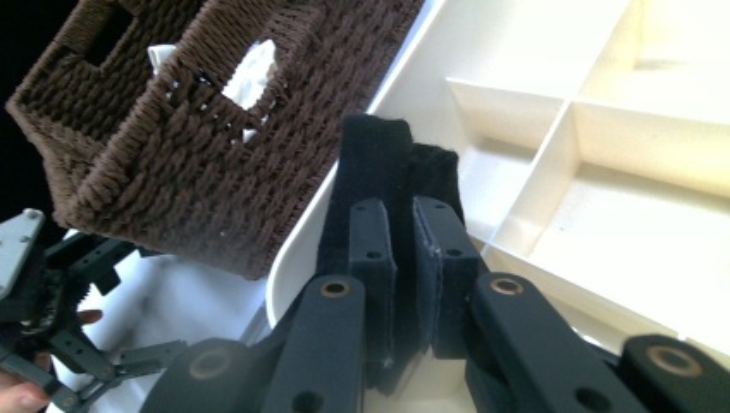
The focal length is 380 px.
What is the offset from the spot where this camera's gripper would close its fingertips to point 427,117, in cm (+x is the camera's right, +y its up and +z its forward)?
(2.1, 4.8, 6.3)

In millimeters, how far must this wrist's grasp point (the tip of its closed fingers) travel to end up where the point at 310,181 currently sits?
151

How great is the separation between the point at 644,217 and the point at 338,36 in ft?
0.636

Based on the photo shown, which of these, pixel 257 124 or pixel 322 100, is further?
pixel 322 100

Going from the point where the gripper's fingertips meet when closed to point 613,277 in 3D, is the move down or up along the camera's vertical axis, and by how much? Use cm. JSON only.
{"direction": "down", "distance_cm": 2.2}

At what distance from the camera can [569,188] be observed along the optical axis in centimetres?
17.0

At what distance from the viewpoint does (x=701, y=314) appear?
12.8 cm

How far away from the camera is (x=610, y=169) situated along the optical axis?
16.3cm

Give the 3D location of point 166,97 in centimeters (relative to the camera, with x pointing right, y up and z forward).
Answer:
(-9.5, 5.2, 17.9)

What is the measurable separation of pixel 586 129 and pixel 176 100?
7.27 inches

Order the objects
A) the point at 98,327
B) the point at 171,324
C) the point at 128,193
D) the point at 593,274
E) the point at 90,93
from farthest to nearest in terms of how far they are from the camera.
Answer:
1. the point at 90,93
2. the point at 98,327
3. the point at 171,324
4. the point at 128,193
5. the point at 593,274

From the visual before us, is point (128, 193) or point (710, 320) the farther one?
point (128, 193)

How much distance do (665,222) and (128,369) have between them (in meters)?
0.305

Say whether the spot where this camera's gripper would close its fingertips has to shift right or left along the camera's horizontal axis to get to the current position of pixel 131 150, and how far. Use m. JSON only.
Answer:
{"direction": "left", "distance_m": 0.118}

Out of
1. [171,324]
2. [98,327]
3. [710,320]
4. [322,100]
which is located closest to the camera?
[710,320]

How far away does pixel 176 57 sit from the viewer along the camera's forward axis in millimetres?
176

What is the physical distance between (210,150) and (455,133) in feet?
0.428

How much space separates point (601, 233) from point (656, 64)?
84 millimetres

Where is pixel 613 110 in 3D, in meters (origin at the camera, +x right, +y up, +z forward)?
(0.087, 0.033, 0.130)

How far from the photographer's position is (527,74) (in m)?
0.204

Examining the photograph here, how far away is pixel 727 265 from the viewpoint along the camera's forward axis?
13.0 cm

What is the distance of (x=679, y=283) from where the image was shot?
0.443ft

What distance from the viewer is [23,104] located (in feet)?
1.356

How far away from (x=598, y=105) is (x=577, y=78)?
69 millimetres

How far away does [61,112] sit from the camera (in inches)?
17.28

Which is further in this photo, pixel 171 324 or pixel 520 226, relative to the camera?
pixel 171 324

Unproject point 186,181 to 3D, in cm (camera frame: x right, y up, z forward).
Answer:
(-9.4, 1.3, 19.8)
